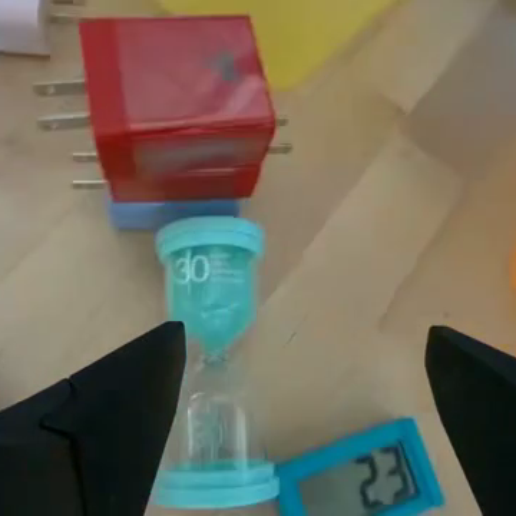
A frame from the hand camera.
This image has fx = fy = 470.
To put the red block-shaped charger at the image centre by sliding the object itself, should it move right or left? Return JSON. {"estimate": "right"}
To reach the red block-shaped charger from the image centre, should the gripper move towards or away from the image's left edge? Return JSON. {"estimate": "towards"}
